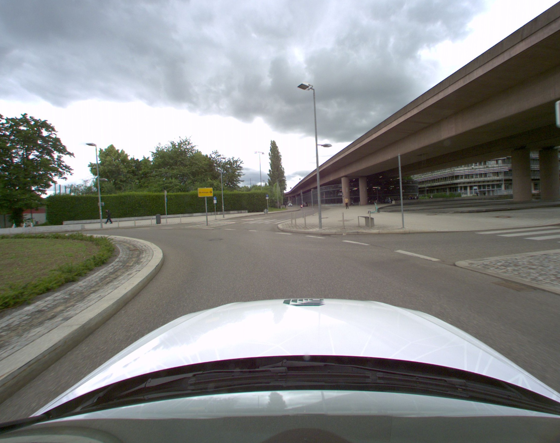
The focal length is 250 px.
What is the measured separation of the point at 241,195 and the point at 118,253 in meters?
36.2

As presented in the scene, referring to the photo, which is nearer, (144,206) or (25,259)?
(25,259)

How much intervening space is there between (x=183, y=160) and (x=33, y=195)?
20394 millimetres

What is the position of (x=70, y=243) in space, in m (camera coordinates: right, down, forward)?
(-10.39, 1.00, 13.37)

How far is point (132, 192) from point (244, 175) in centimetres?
1966

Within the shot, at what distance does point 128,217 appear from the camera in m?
38.4

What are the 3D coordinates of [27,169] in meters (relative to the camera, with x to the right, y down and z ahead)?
(-31.18, -6.49, 33.13)

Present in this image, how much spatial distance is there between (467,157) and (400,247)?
44.9 meters

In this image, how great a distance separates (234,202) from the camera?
44.6m

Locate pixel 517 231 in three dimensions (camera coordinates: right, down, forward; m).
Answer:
(9.68, 0.42, 9.36)

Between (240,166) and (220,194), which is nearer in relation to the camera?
(220,194)

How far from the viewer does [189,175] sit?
46.2 meters

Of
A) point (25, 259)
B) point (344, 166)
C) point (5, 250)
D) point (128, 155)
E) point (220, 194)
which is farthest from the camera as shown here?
point (344, 166)

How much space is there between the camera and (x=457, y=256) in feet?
20.2

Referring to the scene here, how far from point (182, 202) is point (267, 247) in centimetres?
3497

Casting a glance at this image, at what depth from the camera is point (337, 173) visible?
6724 centimetres

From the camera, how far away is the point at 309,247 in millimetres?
9224

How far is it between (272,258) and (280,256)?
10.2 inches

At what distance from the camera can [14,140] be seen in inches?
1367

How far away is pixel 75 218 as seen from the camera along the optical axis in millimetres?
35998

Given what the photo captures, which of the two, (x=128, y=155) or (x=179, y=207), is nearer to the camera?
(x=179, y=207)

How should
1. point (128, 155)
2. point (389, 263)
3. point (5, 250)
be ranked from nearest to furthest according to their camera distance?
point (389, 263) < point (5, 250) < point (128, 155)

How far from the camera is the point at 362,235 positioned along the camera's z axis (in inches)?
446
